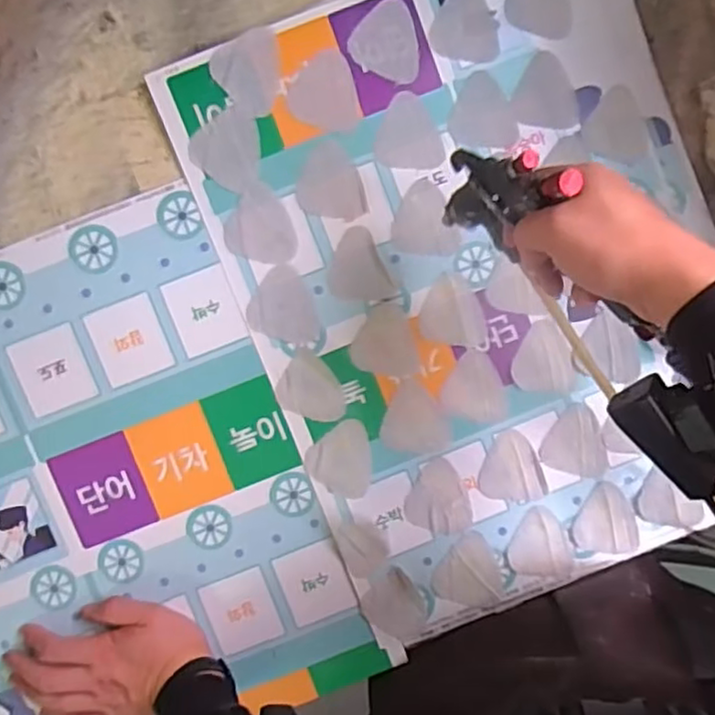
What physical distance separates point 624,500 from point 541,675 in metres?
0.182

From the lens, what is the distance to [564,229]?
380 mm

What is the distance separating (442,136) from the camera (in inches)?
22.47

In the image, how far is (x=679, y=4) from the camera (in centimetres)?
59.1

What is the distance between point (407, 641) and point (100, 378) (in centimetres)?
35.7

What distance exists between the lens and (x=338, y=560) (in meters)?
0.573

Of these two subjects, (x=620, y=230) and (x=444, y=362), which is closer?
(x=620, y=230)

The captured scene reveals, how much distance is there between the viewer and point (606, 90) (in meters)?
0.586

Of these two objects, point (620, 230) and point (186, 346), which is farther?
point (186, 346)

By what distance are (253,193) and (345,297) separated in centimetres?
11.5

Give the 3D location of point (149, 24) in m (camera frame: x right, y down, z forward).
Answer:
(-0.172, -0.271, 0.543)

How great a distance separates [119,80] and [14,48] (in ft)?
0.289

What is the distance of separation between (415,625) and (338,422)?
0.642 ft

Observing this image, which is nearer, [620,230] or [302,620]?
[620,230]

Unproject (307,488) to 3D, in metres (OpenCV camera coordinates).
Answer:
(-0.045, 0.117, 0.573)

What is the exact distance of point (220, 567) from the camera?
572 mm

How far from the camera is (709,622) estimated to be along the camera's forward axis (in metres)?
0.574

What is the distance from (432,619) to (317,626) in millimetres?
102

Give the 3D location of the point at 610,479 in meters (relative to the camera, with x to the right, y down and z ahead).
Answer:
(0.218, 0.108, 0.585)

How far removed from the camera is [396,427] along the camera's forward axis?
575mm

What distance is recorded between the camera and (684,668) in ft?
1.498
